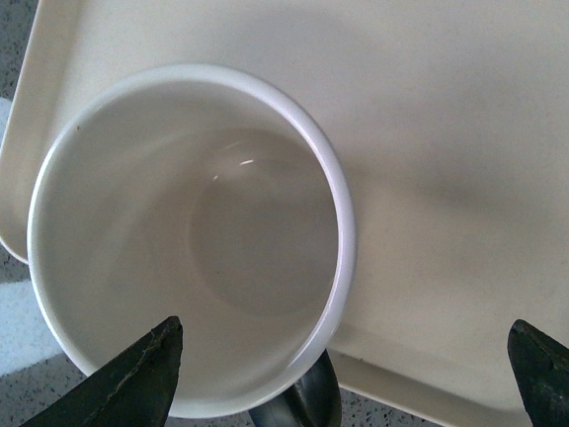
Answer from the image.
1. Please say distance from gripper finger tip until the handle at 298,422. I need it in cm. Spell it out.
Four centimetres.
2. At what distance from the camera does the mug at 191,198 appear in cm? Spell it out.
Nineteen centimetres.
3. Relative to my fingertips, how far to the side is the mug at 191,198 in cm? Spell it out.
Left: seven centimetres.
